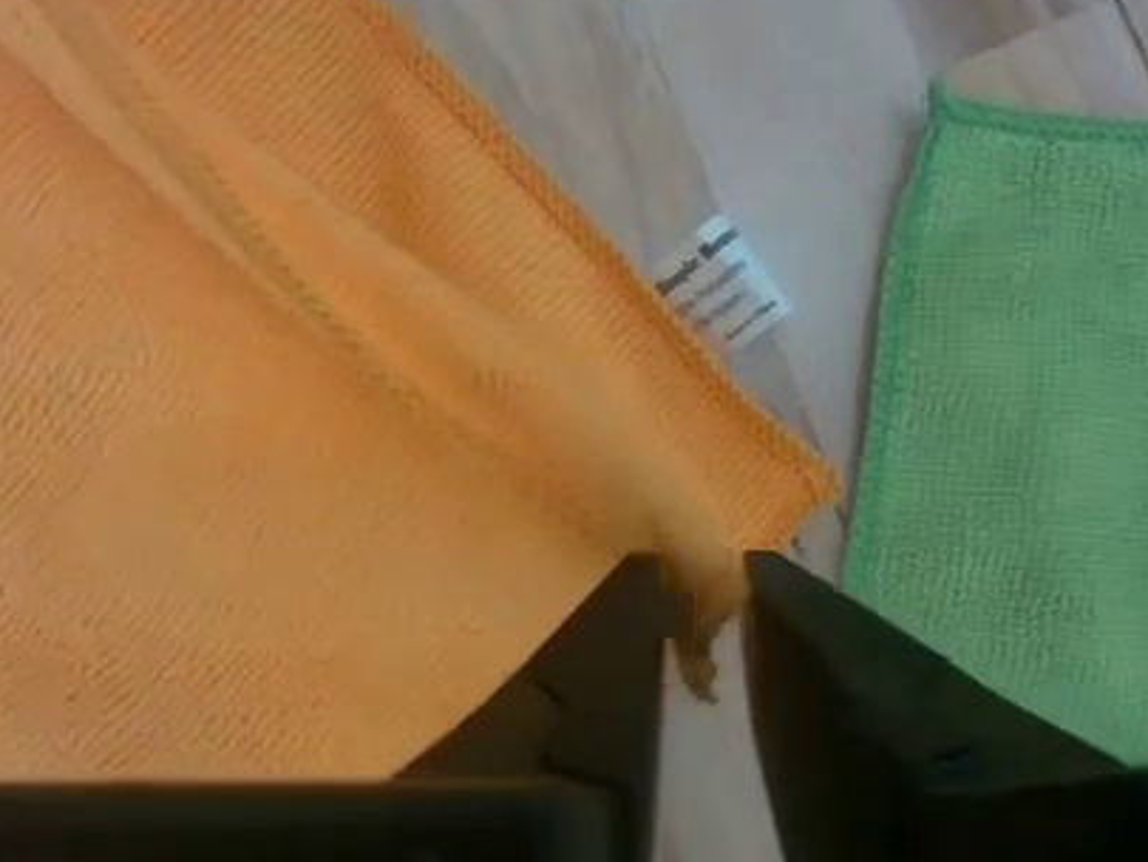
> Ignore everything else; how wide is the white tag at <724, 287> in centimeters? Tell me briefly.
Around 2.1 centimetres across.
